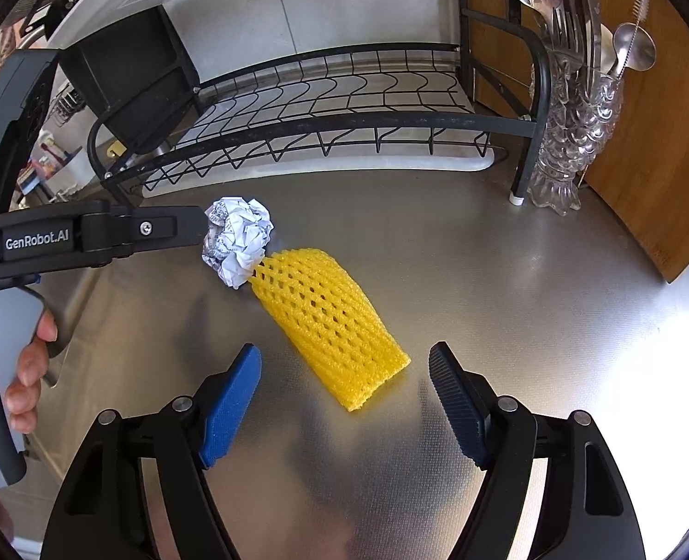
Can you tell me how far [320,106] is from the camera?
0.26m

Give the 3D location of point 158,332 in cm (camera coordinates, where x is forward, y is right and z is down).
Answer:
(18.5, -14.5, 4.2)

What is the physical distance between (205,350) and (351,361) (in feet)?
0.35

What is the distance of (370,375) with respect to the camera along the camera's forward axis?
0.13m

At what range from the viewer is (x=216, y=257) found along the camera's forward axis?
176 mm

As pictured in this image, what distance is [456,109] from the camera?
0.22 m

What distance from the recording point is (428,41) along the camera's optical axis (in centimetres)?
27.2

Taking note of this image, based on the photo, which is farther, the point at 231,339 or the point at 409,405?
the point at 231,339

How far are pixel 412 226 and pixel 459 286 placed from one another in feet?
0.19

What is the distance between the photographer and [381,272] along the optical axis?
0.18m

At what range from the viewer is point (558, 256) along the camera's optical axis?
0.544 ft

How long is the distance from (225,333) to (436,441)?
14.6cm

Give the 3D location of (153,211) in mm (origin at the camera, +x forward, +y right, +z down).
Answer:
(96, -79, -28)

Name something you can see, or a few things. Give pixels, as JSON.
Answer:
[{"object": "wooden board", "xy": [643, 157]}, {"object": "glass cutlery holder", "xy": [569, 125]}, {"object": "yellow foam fruit net", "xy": [330, 327]}]

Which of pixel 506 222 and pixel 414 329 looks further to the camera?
pixel 506 222

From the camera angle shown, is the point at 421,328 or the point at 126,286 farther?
the point at 126,286

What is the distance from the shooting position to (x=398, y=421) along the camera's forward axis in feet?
0.44

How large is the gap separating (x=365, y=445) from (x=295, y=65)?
0.45 m
